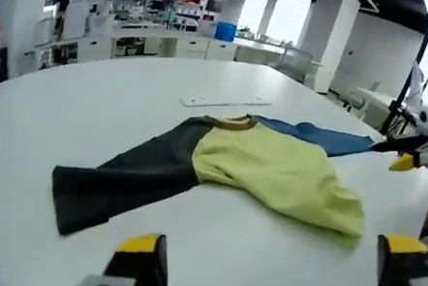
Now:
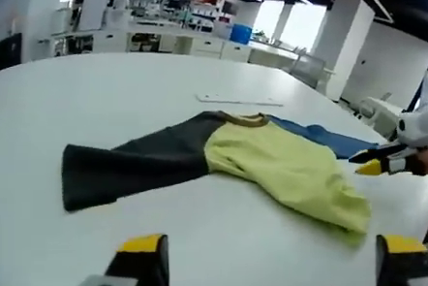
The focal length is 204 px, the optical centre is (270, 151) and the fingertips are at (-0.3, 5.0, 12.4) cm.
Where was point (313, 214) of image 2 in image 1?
[307, 219]
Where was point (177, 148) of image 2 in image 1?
[164, 160]
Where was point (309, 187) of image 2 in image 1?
[300, 191]
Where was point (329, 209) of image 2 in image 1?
[323, 213]
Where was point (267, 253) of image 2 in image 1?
[262, 262]
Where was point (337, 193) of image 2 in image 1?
[330, 195]
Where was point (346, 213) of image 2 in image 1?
[339, 216]
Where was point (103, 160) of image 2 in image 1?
[89, 180]
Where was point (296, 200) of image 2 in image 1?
[288, 205]
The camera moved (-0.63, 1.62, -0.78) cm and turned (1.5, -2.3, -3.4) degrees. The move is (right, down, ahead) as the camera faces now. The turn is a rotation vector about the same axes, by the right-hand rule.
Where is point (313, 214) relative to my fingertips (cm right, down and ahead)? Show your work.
Match in image 1: (307, 219)
Lens distortion: small
Corrected for the turn = (307, 219) rotated by (-1.5, 2.3, 3.4) degrees = (312, 228)
Shift in y = 228 - 214 = 14 px
Pixels from centre = 228 - 151 = 77 px
Depth = (focal length * move down - pixels from centre * move ahead) / shift = (204 * 1.62 - 77 * (-0.78)) / 14 = (330.48 - (-60.06)) / 14 = 390.54 / 14 = 27.9 cm
Right of the camera: about 6.2 cm
Down from the camera: about 9.1 cm
Offset = (right, down, depth) - fingertips = (6.2, 9.1, 27.9) - (-0.3, 5.0, 12.4) = (6.5, 4.1, 15.5) cm
Between the fingers? no
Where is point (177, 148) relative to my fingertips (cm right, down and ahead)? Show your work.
Match in image 1: (164, 160)
Lens distortion: large, but it has little effect on this depth
Corrected for the turn = (164, 160) rotated by (-1.5, 2.3, 3.4) degrees = (174, 159)
Shift in y = 159 - 148 = 11 px
Pixels from centre = 159 - 151 = 8 px
Depth = (focal length * move down - pixels from centre * move ahead) / shift = (204 * 1.62 - 8 * (-0.78)) / 11 = (330.48 - (-6.24)) / 11 = 336.72 / 11 = 30.6 cm
Right of the camera: about -15.0 cm
Down from the camera: about -0.4 cm
Offset = (right, down, depth) - fingertips = (-15.0, -0.4, 30.6) - (-0.3, 5.0, 12.4) = (-14.7, -5.4, 18.2) cm
Between the fingers? no
